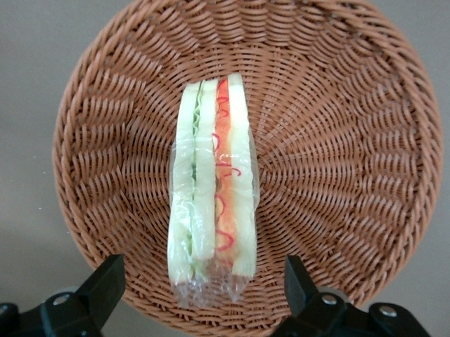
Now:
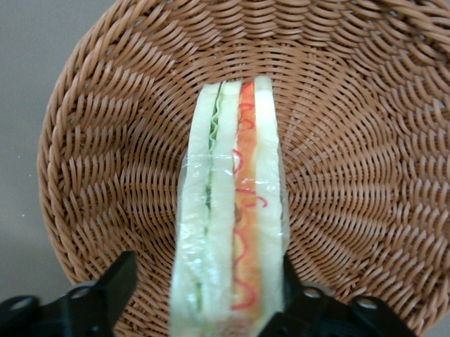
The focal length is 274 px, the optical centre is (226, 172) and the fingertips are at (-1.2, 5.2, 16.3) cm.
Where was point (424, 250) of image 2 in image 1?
[384, 214]
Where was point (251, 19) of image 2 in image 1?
[222, 27]
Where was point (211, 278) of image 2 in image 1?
[198, 228]
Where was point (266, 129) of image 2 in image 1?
[238, 116]
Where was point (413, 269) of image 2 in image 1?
[377, 231]
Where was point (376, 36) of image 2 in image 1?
[325, 35]
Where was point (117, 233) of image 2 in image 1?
[121, 217]
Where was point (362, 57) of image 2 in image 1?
[318, 53]
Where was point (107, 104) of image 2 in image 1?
[107, 106]
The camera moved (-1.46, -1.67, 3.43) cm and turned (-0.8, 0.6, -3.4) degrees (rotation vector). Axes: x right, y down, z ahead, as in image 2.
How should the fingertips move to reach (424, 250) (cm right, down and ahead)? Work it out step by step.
Match in image 1: (384, 214)
Lens distortion: small
Corrected for the turn = (384, 214) rotated by (0.8, -0.6, 3.4) degrees = (377, 219)
Parallax in x = 377 - 424 = -47 px
Pixels from centre = 377 - 226 = 151 px
Depth = (focal length * move right - pixels from centre * move ahead) / parallax = (274 * (-1.46) - 151 * 3.43) / (-47) = (-400.04 - 517.93) / (-47) = -917.97 / (-47) = 19.5 cm
Right of the camera ~ 14.2 cm
Down from the camera ~ 5.7 cm
From the fingertips = (right, down, depth) - fingertips = (14.2, 5.7, 19.5) - (-1.2, 5.2, 16.3) = (15.4, 0.5, 3.2) cm
Between the fingers? no
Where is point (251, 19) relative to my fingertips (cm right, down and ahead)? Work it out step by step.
Match in image 1: (222, 27)
Lens distortion: small
Corrected for the turn = (222, 27) rotated by (0.8, -0.6, 3.4) degrees = (228, 22)
Parallax in x = 228 - 251 = -23 px
Pixels from centre = 228 - 226 = 2 px
Depth = (focal length * move right - pixels from centre * move ahead) / parallax = (274 * (-1.46) - 2 * 3.43) / (-23) = (-400.04 - 6.86) / (-23) = -406.9 / (-23) = 17.7 cm
Right of the camera = (x - centre x) * depth / focal length = (251 - 226) * 17.7 / 274 = 1.6 cm
Down from the camera = (y - centre y) * depth / focal length = (19 - 172) * 17.7 / 274 = -9.9 cm
From the fingertips = (right, down, depth) - fingertips = (1.6, -9.9, 17.7) - (-1.2, 5.2, 16.3) = (2.8, -15.1, 1.4) cm
Between the fingers? no
